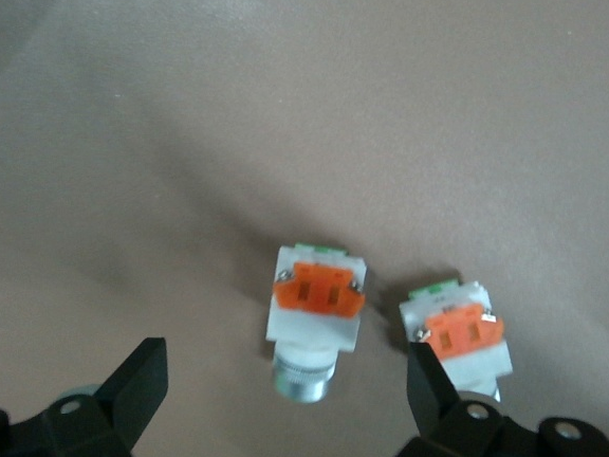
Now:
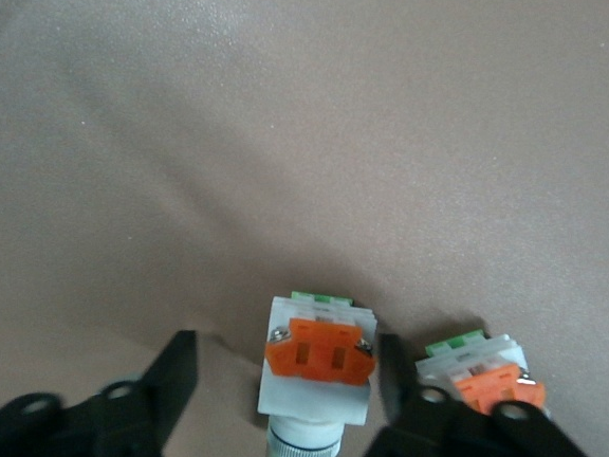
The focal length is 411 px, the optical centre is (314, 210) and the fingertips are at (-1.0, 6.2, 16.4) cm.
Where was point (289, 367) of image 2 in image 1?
[293, 302]
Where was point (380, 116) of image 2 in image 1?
[373, 94]
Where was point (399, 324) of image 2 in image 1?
[386, 272]
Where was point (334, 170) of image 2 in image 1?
[333, 140]
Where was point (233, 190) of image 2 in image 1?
[246, 156]
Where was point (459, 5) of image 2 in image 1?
out of view
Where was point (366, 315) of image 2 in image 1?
[358, 263]
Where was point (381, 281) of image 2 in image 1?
[371, 236]
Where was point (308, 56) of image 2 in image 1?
[312, 40]
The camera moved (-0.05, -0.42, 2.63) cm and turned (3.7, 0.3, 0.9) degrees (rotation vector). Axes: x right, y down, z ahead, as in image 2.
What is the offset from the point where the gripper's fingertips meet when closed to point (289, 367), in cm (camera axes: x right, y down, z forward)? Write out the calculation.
In image 1: (293, 302)
Lens distortion: small
With the camera's turn undone = (293, 302) rotated by (-3.7, -0.3, -0.9) degrees = (292, 331)
Shift in y = 331 - 367 = -36 px
Pixels from centre = 331 - 210 = 121 px
Depth = (focal length × move down - pixels from centre × move ahead) / shift = (411 × (-0.42) - 121 × 2.63) / (-36) = (-172.62 - 318.23) / (-36) = -490.85 / (-36) = 13.6 cm
Right of the camera = (x - centre x) × depth / focal length = (289 - 314) × 13.6 / 411 = -0.8 cm
Down from the camera = (y - centre y) × depth / focal length = (367 - 210) × 13.6 / 411 = 5.2 cm
From the fingertips = (right, down, depth) - fingertips = (-0.8, 5.2, 13.6) - (-1.0, 6.2, 16.4) = (0.2, -1.0, -2.8) cm
Would the fingertips close on that exact spot? maybe
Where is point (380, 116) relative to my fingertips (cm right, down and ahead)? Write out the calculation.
In image 1: (373, 94)
Lens distortion: small, but the point shifts too little to triangulate reliably
Depth ≈ 15.1 cm
Right of the camera = (x - centre x) × depth / focal length = (380 - 314) × 15.1 / 411 = 2.4 cm
Down from the camera = (y - centre y) × depth / focal length = (116 - 210) × 15.1 / 411 = -3.5 cm
From the fingertips = (right, down, depth) - fingertips = (2.4, -3.5, 15.1) - (-1.0, 6.2, 16.4) = (3.4, -9.7, -1.3) cm
Would the fingertips close on that exact spot? no
